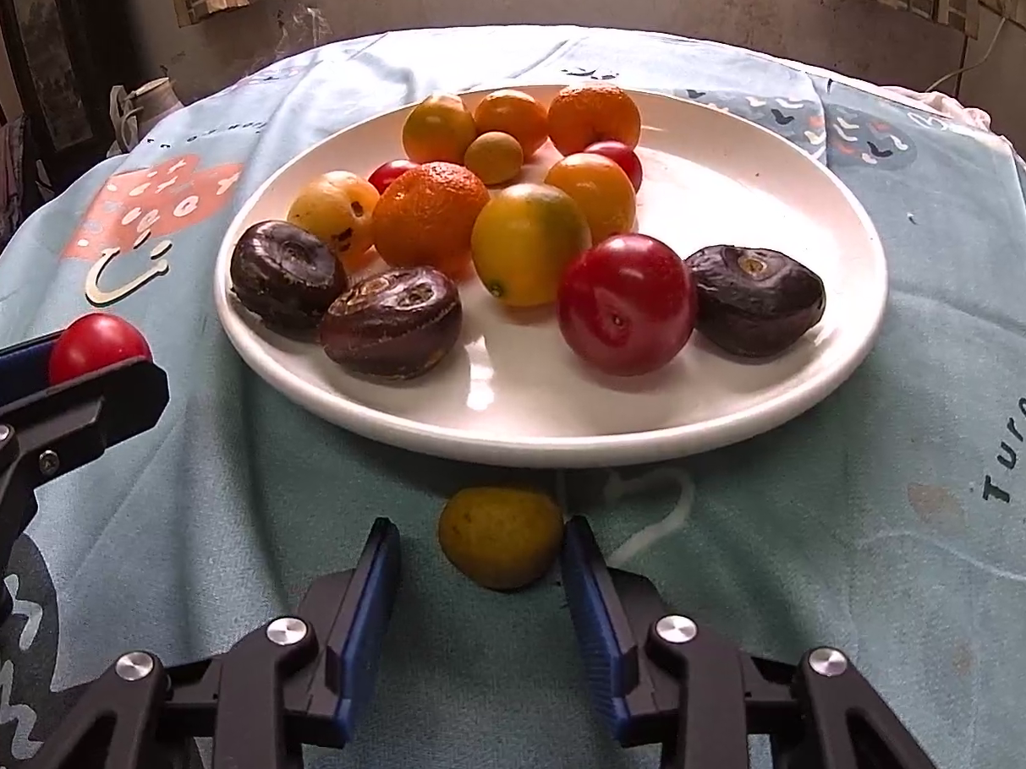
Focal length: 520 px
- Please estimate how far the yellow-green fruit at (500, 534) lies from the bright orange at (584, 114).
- 19.6 centimeters.
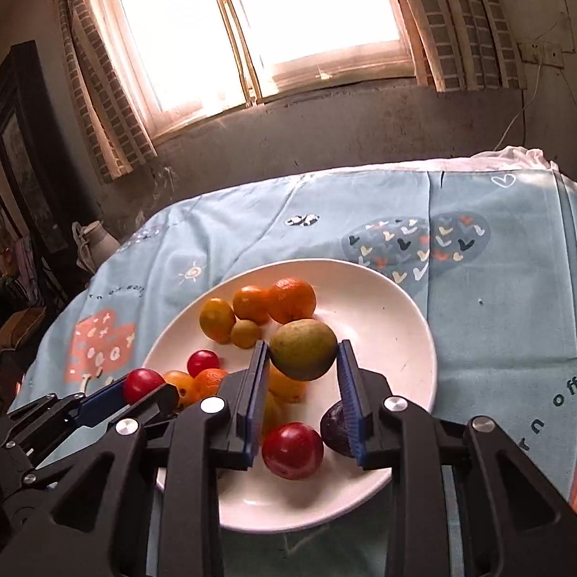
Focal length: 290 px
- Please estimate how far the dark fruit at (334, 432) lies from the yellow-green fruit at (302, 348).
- 8.8 centimeters.
